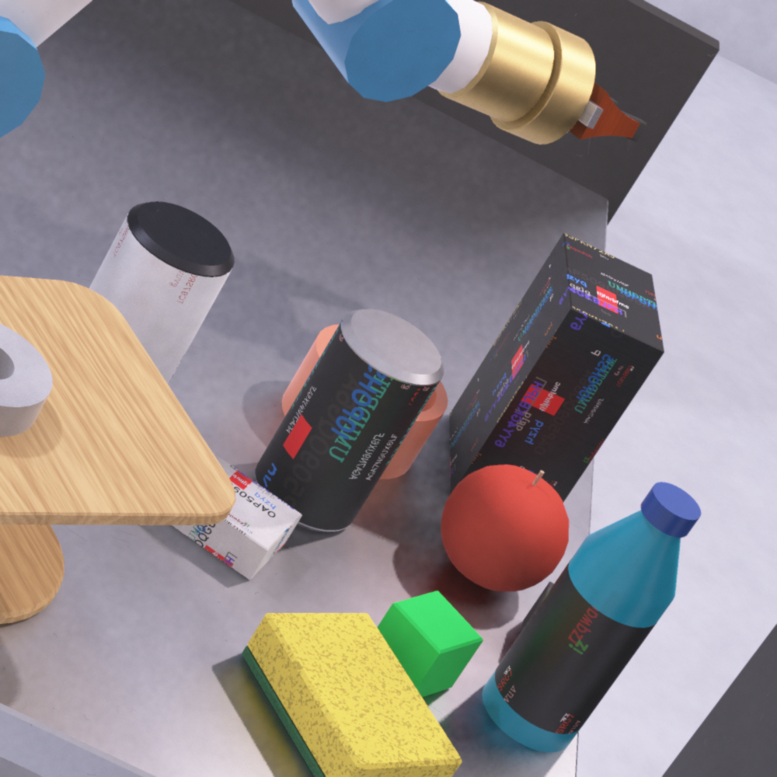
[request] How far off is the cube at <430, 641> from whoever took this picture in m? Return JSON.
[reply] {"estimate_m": 1.35}
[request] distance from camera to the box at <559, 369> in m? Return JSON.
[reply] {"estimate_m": 1.51}
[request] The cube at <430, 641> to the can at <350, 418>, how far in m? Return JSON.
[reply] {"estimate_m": 0.14}
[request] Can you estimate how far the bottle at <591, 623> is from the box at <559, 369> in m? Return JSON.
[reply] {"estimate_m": 0.22}
